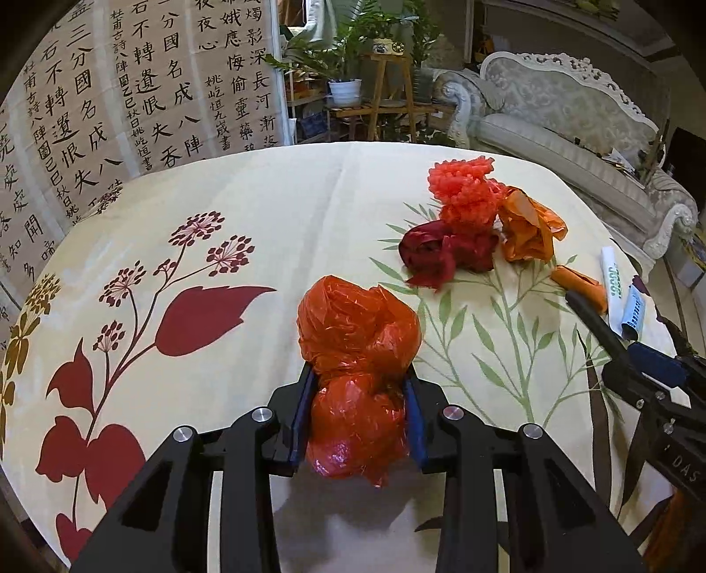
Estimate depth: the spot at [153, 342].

0.135m or so.

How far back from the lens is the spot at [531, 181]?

0.271m or so.

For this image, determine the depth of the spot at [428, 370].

That's 0.128m.

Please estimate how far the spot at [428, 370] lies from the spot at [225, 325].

Roughly 0.116m in a straight line.

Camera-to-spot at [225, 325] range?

0.145m.

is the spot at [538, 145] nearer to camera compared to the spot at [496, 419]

no

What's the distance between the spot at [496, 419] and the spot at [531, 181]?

approx 0.306m

